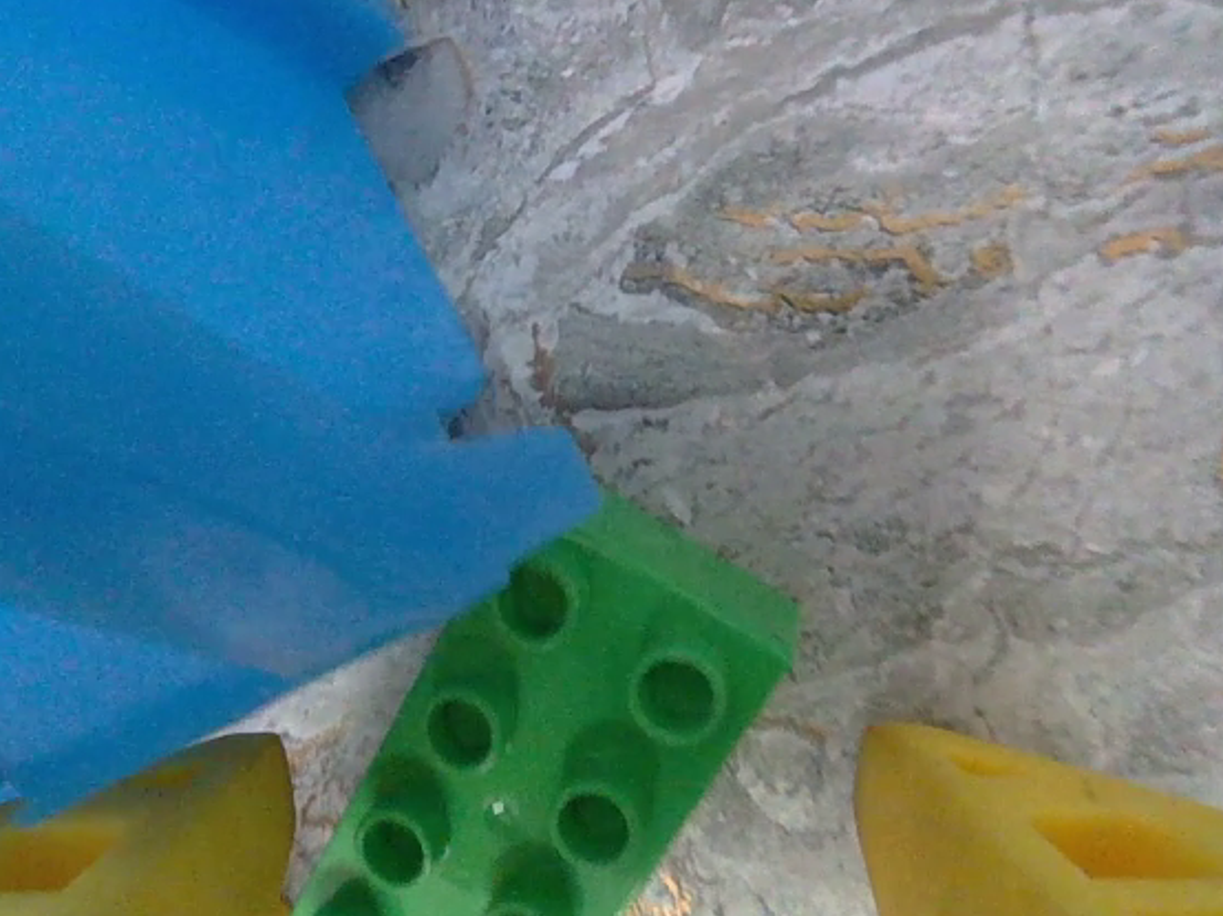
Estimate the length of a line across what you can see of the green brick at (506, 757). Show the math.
Real span ≈ 3.0 cm
Edges: (411, 694), (659, 858)
Span in pixels = √((659 - 411)² + (858 - 694)²) = 297 px
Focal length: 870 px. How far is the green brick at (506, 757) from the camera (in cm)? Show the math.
Distance from the camera = focal length × real span / span in pixels = 870 × 3.0 / 297 = 8.8 cm
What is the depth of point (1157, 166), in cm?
8.5
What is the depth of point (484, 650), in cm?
8.8
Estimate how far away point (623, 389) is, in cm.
10.2
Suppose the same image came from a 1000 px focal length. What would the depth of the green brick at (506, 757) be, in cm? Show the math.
Distance from the camera = focal length × real span / span in pixels = 1000 × 3.0 / 297 = 10.1 cm
